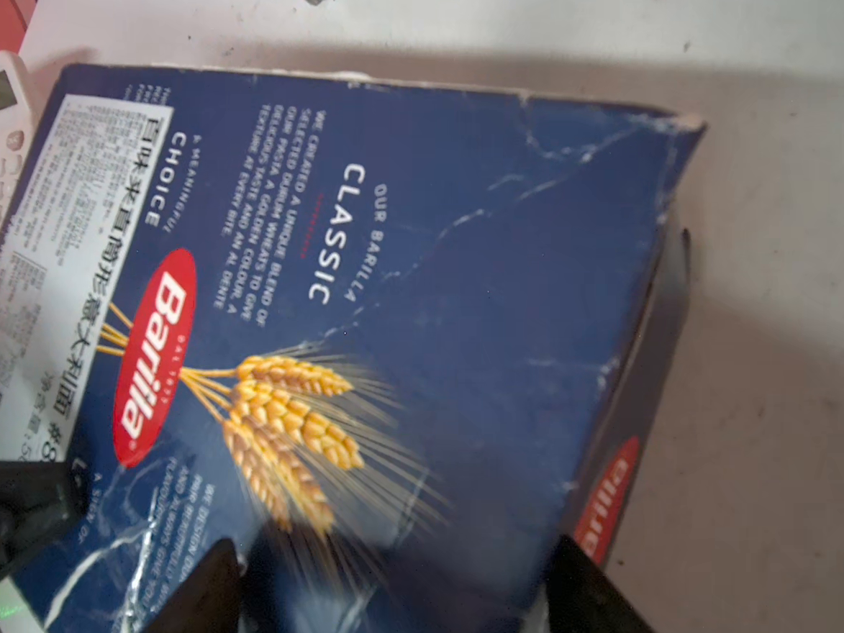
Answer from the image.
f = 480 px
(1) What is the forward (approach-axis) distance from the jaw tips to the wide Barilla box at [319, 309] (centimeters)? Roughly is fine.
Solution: Roughly 3 centimeters ahead of the tips.
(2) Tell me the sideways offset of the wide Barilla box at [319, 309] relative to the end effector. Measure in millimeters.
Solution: About 16 millimeters left, I think.
